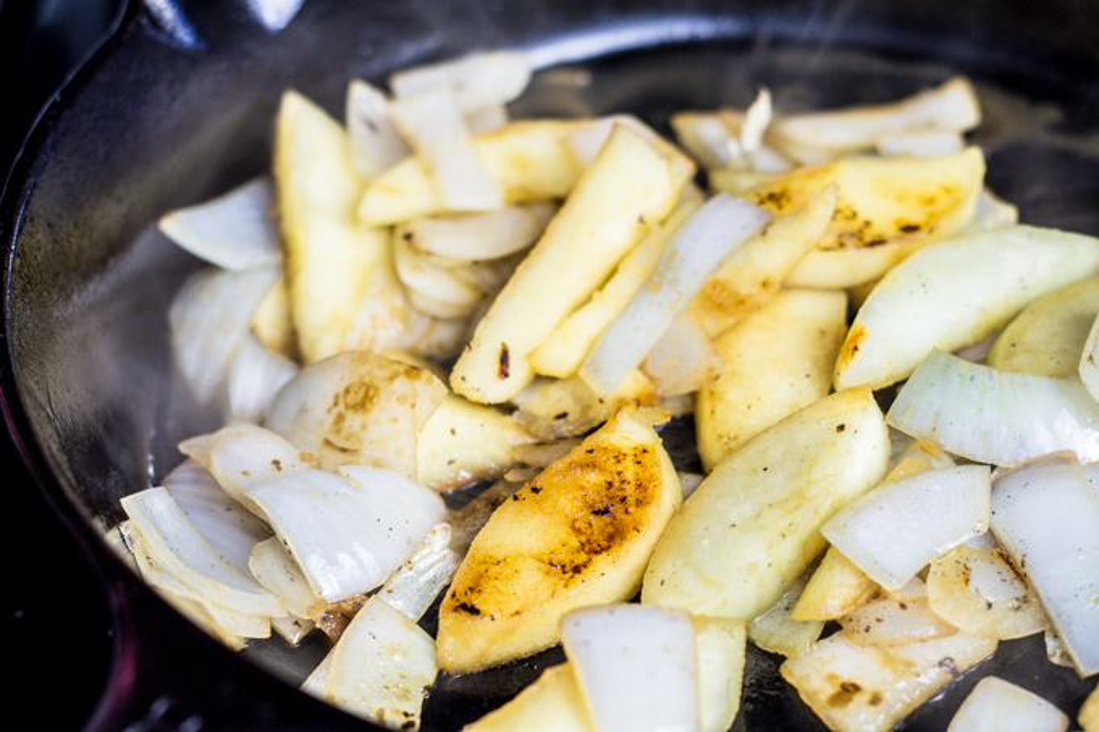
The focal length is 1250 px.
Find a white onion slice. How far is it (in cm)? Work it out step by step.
Location: (883, 118)
Endpoints: (778, 138), (978, 102)
Span in pixels = √((978 − 778)² + (138 − 102)²) = 203 px
True span ≈ 4.8 cm
Depth = focal length × true span / span in pixels = 1250 × 4.8 / 203 = 29.6 cm
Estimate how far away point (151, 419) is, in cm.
25.6
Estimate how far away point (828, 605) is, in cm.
19.9
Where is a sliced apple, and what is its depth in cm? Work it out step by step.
Location: (561, 256)
Endpoints: (464, 395), (658, 149)
Span in pixels = √((658 − 464)² + (395 − 149)²) = 313 px
True span ≈ 6.0 cm
Depth = focal length × true span / span in pixels = 1250 × 6.0 / 313 = 24.0 cm
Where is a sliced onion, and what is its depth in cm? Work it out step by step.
Location: (671, 286)
Endpoints: (589, 385), (742, 201)
Span in pixels = √((742 − 589)² + (385 − 201)²) = 239 px
True span ≈ 4.5 cm
Depth = focal length × true span / span in pixels = 1250 × 4.5 / 239 = 23.5 cm
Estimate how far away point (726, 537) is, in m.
0.20
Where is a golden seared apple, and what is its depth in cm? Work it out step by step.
Location: (561, 545)
Endpoints: (442, 668), (665, 412)
Span in pixels = √((665 − 442)² + (668 − 412)²) = 340 px
True span ≈ 5.6 cm
Depth = focal length × true span / span in pixels = 1250 × 5.6 / 340 = 20.6 cm
